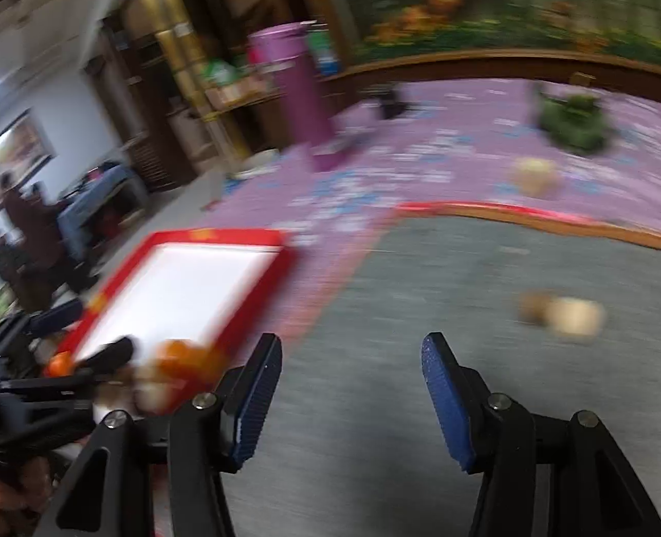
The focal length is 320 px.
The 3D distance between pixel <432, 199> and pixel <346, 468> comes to 26 centimeters.
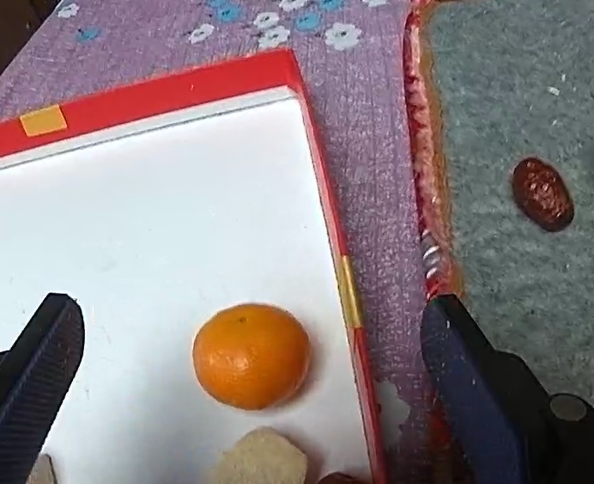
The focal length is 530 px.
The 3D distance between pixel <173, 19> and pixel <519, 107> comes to 25 centimeters.
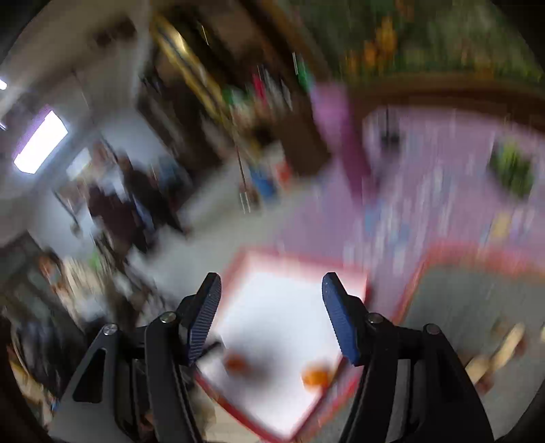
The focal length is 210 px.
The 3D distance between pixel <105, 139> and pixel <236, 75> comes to 380 centimeters.
